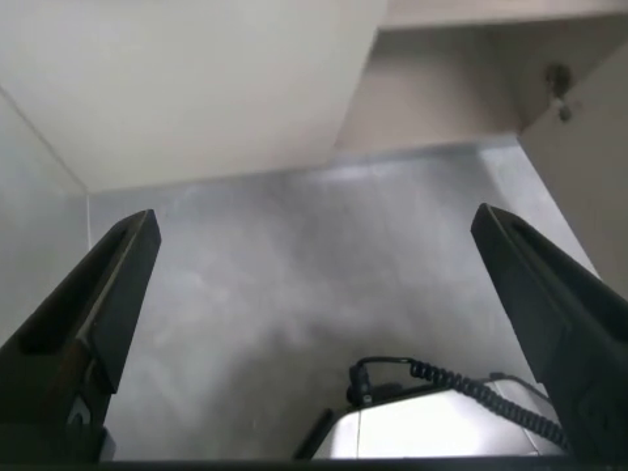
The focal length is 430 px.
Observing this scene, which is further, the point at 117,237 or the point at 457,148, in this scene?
the point at 457,148

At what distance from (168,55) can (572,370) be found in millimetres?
436

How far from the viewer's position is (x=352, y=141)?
0.749 metres

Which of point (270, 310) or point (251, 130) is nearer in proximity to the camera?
point (251, 130)

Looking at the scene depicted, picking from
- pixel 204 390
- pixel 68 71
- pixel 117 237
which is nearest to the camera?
pixel 117 237

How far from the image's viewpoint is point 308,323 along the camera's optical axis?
2.499 ft

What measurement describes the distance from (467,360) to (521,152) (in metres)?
0.472

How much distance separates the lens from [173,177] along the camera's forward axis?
67.7 cm

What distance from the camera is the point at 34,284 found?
1.677 feet

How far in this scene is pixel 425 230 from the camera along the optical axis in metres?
0.859

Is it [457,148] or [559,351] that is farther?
[457,148]

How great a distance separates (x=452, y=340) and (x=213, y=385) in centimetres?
43.3

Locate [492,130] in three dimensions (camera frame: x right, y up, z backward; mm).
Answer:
(325, 193, -805)

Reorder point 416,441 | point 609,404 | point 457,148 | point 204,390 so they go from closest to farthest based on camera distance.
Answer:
point 609,404 → point 416,441 → point 204,390 → point 457,148

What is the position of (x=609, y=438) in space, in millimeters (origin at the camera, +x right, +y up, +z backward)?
(53, -37, -80)

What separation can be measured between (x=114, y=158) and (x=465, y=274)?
2.141 ft

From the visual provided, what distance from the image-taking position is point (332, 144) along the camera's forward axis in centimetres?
69.1

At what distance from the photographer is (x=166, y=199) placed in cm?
78.7

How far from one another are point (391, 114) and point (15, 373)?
2.526 feet

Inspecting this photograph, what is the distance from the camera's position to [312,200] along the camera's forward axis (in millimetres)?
840

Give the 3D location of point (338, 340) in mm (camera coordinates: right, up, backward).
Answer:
(41, -187, -760)

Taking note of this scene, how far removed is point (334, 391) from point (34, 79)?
0.618 metres

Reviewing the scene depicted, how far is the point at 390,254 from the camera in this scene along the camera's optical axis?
0.831 metres
